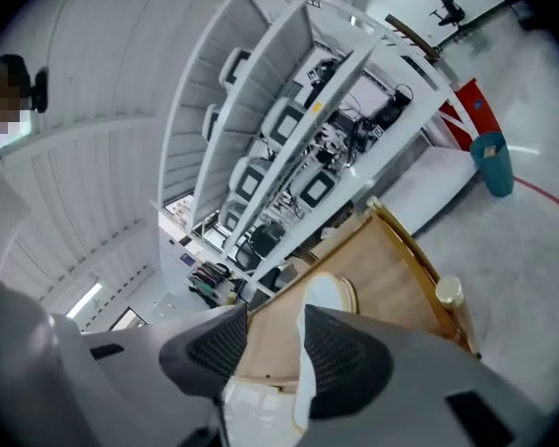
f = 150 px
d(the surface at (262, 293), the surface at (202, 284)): 2.76 m
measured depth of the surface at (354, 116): 3.80 m
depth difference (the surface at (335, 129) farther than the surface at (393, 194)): 3.14 m
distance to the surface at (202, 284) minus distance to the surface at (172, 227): -1.08 m
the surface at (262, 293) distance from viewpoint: 1.67 m
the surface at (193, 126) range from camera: 1.06 m
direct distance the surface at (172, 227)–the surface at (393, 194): 5.93 m
